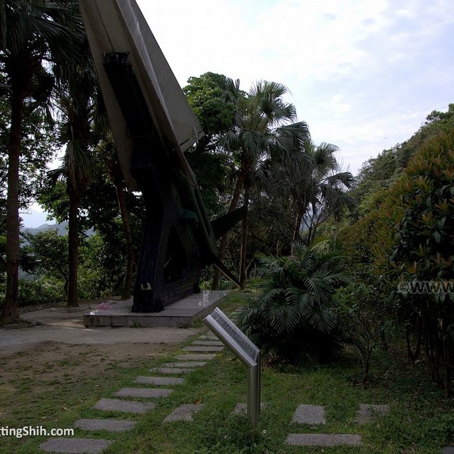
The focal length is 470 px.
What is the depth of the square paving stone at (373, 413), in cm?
444.5
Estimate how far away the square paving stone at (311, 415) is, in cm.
437.9
